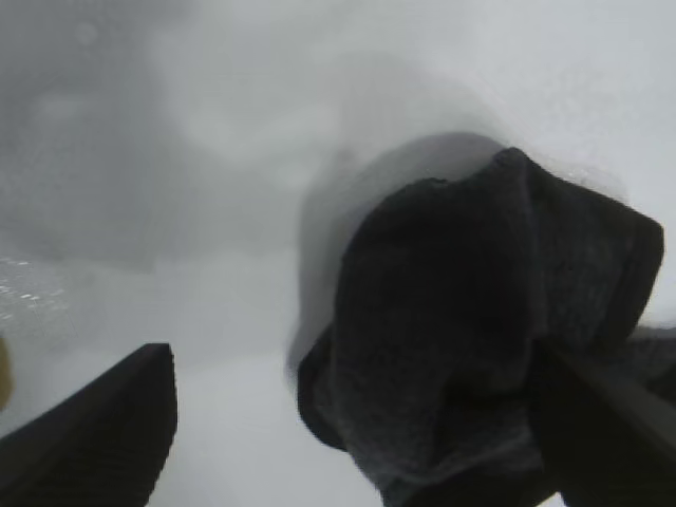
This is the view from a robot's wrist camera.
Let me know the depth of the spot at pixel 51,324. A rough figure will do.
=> 17cm
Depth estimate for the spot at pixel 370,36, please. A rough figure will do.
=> 16cm
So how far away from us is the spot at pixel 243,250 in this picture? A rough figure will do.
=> 17cm
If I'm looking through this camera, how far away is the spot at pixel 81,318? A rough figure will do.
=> 17cm
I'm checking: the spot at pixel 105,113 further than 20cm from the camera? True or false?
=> false
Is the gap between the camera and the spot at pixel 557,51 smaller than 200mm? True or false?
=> true
